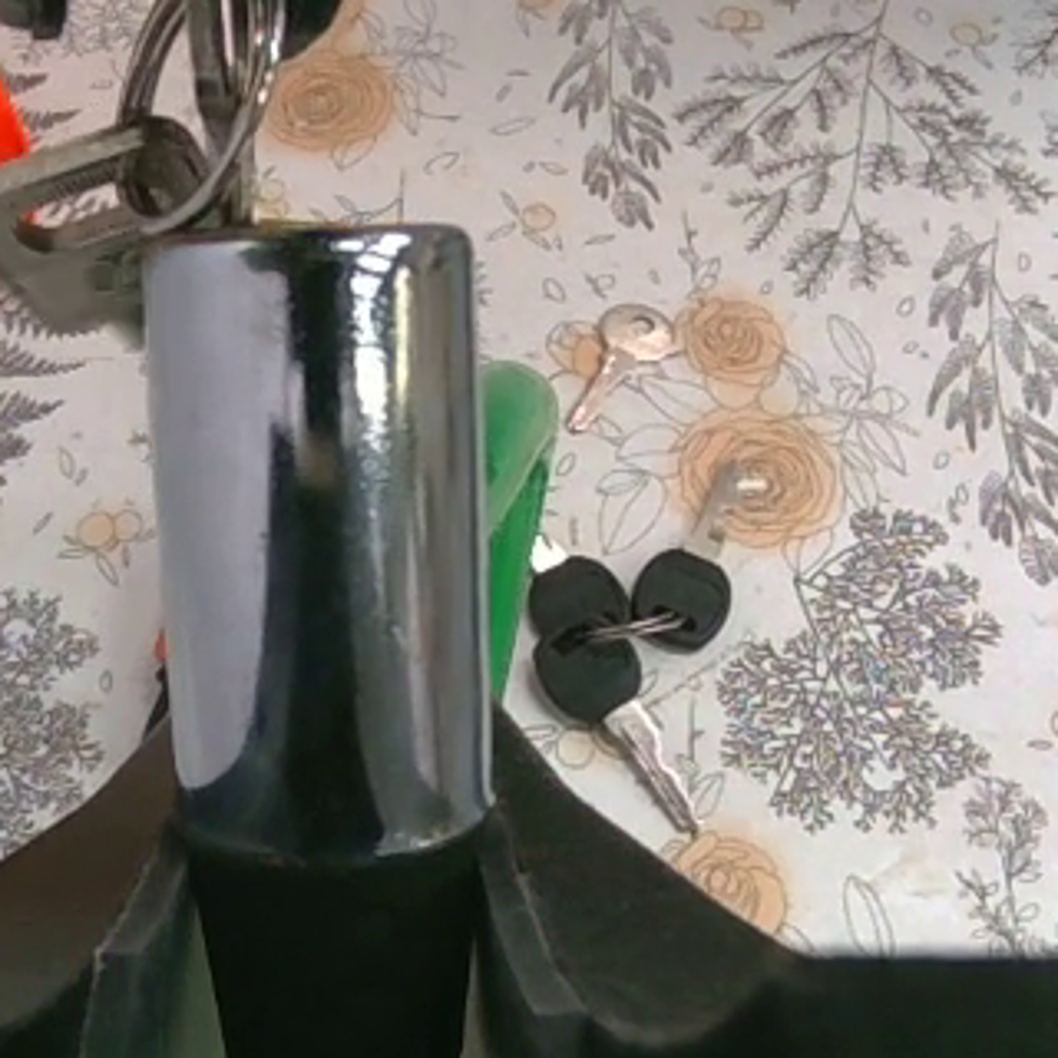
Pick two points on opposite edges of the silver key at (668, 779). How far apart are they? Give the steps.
Real span: about 3.0 cm
Opposite edges: (620, 712), (699, 822)
Apparent span = sqrt((699 - 620)^2 + (822 - 712)^2) = 135 px
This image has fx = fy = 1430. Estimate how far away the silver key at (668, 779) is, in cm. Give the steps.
Depth = focal length * real span / apparent span = 1430 * 3.0 / 135 = 31.8 cm
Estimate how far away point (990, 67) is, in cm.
41.9
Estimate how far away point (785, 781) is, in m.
0.317
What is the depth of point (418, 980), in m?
0.094
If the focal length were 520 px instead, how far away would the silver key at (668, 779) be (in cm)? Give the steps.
Depth = focal length * real span / apparent span = 520 * 3.0 / 135 = 11.6 cm
